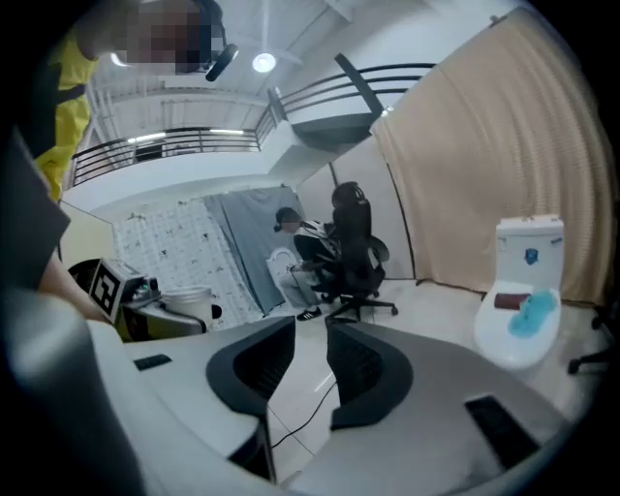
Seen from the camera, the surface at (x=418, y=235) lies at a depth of 126.2cm.
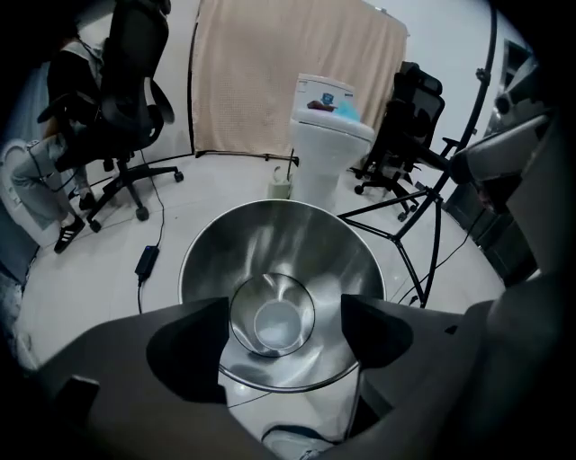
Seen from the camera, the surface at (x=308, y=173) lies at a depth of 58.3cm.
